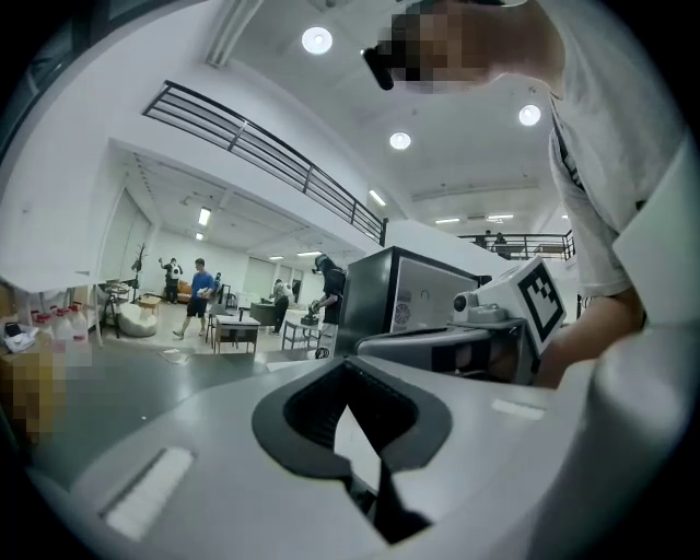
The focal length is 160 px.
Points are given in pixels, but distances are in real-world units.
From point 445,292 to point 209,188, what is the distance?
150.90 inches

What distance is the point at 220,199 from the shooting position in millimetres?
2716

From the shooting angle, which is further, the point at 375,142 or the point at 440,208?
the point at 440,208

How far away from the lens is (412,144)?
13.276ft

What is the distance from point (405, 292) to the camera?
26.08 inches

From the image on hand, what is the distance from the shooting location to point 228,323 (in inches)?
80.23

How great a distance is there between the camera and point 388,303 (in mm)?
397

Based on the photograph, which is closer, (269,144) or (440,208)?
(269,144)

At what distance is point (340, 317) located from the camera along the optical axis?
2.241 feet

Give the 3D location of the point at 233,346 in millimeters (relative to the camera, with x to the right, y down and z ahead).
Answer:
(-1983, 1245, 2484)

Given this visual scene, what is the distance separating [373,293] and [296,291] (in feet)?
20.97

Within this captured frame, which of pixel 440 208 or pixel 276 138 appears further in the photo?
pixel 440 208

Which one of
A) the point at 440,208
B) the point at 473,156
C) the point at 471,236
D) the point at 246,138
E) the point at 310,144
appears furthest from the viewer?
the point at 440,208

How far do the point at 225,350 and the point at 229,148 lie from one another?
3.24m

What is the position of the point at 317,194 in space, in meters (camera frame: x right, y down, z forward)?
(-0.572, -1.755, 3.255)

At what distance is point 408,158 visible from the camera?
458.4 cm

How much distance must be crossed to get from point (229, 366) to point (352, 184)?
16.227 ft

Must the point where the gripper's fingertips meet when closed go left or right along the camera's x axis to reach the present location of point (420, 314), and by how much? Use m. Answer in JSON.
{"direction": "right", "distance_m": 0.326}

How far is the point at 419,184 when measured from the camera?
18.470 feet

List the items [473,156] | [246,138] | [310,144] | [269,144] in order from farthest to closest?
1. [473,156]
2. [310,144]
3. [269,144]
4. [246,138]

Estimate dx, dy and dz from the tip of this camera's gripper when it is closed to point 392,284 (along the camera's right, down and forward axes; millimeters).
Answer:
(111, -33, 292)

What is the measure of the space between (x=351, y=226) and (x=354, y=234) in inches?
8.52

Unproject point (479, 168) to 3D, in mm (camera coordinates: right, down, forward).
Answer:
(4544, -3638, 4021)

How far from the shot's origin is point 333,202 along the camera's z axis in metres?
3.74

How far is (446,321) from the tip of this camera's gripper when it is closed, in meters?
0.67

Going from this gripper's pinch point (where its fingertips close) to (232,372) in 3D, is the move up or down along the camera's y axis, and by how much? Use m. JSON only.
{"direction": "down", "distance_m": 1.120}

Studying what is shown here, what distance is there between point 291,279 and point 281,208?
13.627ft
